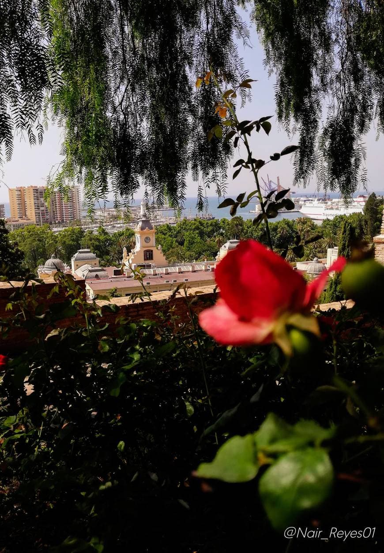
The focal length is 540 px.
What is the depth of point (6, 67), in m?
1.94
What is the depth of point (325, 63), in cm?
223.1
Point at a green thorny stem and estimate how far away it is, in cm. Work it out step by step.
Pixel: (249, 157)
Opposite edges: (211, 67), (272, 250)
Size in pixels = √((272 − 211)² + (250 − 67)²) = 193 px
True size ≈ 60.0 cm
Distance from the camera = focal length × true size / size in pixels = 540 × 60.0 / 193 = 167.9 cm
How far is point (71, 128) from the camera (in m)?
2.06
